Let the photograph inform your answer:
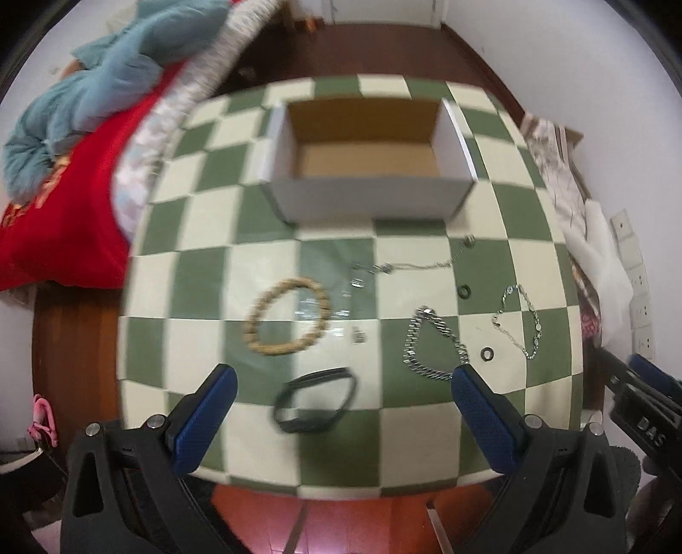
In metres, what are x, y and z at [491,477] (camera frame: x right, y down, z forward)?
(0.151, 0.192, 0.182)

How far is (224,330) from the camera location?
0.772 ft

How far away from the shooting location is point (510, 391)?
0.20 meters

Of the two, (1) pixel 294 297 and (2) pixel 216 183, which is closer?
(1) pixel 294 297

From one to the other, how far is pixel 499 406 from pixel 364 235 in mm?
205

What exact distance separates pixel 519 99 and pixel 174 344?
4.994 feet

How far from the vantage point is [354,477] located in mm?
194

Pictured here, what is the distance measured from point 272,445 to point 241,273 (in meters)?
0.17

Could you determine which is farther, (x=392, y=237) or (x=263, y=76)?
(x=263, y=76)

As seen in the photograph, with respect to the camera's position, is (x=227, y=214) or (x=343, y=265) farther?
(x=227, y=214)

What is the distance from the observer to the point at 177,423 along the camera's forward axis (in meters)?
0.06

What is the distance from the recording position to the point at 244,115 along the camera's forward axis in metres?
0.32

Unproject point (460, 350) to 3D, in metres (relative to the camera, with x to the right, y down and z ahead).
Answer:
(0.108, 0.057, 0.219)

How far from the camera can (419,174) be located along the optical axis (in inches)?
10.55

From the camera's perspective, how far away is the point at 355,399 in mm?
214

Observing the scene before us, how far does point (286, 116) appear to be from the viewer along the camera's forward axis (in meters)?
0.23

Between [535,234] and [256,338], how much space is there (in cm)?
32.9
